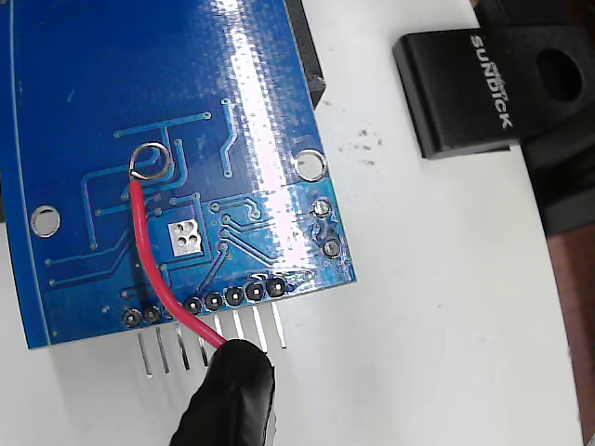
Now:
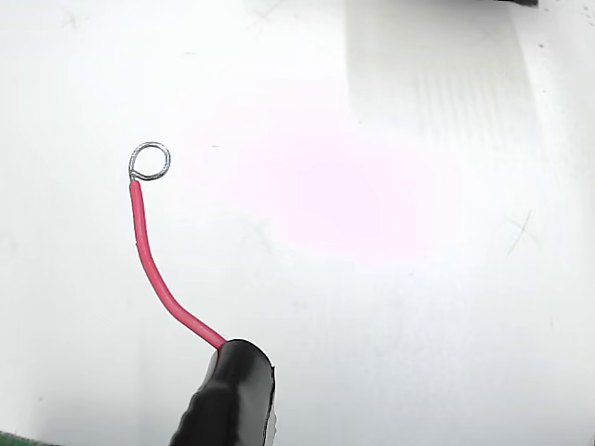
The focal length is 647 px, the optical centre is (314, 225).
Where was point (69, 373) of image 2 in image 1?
out of view
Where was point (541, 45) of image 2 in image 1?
out of view
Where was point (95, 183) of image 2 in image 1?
out of view
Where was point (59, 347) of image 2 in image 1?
out of view
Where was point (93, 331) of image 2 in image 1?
out of view
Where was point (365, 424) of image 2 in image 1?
out of view
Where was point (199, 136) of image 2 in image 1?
out of view
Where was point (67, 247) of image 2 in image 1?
out of view
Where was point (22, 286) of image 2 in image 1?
out of view
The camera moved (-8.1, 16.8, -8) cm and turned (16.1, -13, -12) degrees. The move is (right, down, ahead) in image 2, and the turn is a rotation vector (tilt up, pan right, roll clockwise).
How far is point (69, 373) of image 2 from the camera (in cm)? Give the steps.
Same point in image 1: out of view, so can't triangulate
Depth ≈ 15.2 cm
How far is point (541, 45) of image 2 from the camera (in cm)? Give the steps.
Same point in image 1: out of view, so can't triangulate
Depth ≈ 20.3 cm
